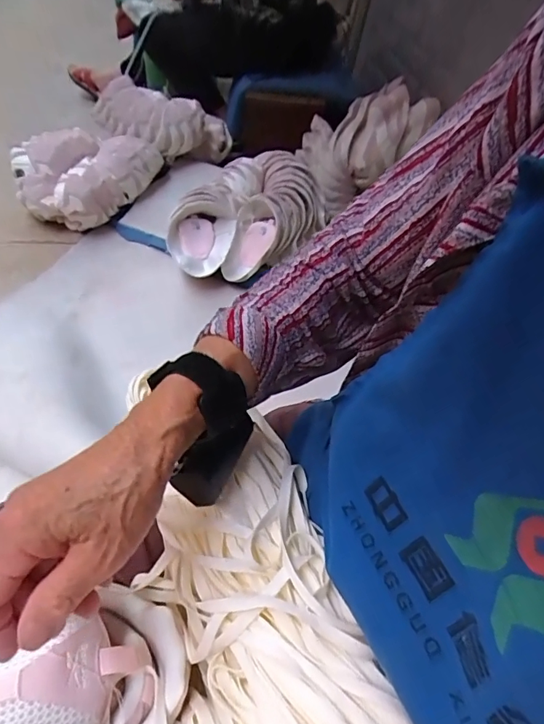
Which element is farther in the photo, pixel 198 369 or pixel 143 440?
pixel 198 369

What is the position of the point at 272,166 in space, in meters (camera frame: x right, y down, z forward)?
(0.002, -0.521, 1.223)

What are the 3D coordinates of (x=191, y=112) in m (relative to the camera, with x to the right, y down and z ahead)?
(-0.238, -0.742, 1.359)

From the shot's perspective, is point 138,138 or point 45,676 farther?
point 138,138

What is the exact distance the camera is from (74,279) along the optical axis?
3.739 ft

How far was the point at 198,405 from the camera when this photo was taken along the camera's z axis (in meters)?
0.266

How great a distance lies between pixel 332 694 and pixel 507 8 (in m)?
1.447

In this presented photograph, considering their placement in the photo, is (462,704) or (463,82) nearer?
(462,704)

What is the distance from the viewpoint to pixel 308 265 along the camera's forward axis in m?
0.321

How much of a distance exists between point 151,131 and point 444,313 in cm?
135.7

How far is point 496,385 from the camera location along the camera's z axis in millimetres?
222

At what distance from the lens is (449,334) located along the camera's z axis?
0.237 m

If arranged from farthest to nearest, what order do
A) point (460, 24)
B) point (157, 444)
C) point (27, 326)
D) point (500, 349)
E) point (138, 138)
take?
point (138, 138)
point (460, 24)
point (27, 326)
point (157, 444)
point (500, 349)

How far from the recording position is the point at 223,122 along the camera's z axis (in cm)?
149.5

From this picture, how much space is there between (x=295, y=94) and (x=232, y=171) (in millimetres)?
471

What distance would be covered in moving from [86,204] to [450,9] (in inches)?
40.09

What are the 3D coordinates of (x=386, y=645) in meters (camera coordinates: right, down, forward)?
(0.062, 0.155, 0.251)

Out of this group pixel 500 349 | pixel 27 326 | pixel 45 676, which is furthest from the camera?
pixel 27 326

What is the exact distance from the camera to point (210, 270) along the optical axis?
43.26 inches

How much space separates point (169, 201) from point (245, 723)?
1.337 metres

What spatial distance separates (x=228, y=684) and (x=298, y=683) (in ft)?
0.171

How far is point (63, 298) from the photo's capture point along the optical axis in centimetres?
108.6

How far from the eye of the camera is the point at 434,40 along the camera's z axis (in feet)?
3.754
